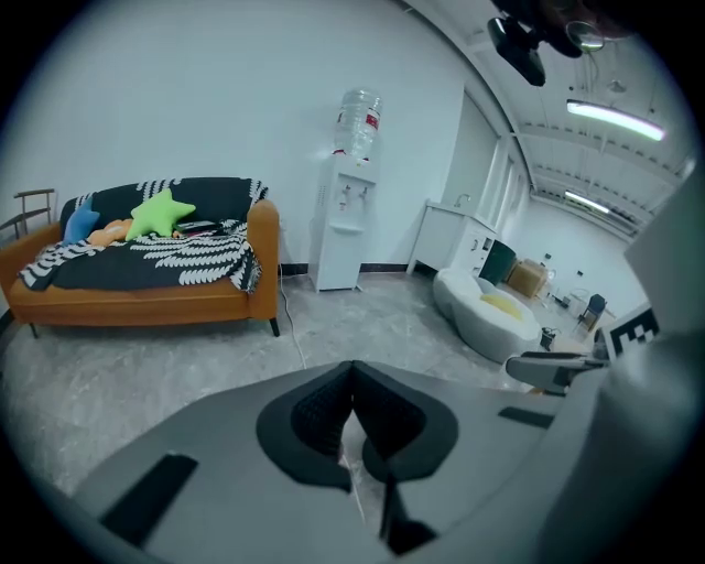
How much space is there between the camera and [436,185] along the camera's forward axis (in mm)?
1426

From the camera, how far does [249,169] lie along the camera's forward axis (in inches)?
30.06

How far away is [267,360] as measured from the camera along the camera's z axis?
559mm

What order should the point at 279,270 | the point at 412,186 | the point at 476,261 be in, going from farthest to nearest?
the point at 476,261
the point at 412,186
the point at 279,270

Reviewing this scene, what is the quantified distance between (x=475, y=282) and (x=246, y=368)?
168.0 cm

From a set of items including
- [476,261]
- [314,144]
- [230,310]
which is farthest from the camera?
[476,261]

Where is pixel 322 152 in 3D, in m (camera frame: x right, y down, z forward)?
(-0.178, -0.822, 0.893)

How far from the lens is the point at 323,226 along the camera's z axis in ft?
3.02

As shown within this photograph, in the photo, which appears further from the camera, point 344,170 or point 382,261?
point 382,261

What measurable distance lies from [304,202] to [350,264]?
518 millimetres

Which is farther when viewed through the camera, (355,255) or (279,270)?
(279,270)

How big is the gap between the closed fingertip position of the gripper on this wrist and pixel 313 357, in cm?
59.9

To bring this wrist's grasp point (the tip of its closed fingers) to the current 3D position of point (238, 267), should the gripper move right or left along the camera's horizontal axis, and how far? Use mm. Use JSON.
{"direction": "left", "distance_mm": 319}

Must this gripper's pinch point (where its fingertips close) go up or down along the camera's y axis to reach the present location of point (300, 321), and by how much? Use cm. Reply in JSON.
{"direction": "down", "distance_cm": 14.5}

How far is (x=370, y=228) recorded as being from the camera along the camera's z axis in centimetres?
134.0

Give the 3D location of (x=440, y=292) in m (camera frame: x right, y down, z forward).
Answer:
(0.616, 0.075, 1.055)

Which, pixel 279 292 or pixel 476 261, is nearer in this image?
pixel 279 292

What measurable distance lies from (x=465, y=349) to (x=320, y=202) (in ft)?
4.08

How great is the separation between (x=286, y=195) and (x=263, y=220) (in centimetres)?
68.7

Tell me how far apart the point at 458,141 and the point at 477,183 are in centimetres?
80.4

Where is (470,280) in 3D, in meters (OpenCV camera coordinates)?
(1.043, -0.010, 1.251)

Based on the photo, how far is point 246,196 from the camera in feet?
2.51

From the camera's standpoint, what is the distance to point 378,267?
1587 mm

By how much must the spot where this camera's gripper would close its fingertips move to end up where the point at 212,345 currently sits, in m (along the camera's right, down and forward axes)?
(-0.567, 0.206, 0.424)

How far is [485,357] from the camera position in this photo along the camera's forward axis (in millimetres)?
768

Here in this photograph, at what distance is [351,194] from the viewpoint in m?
0.86

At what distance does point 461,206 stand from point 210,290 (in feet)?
7.62
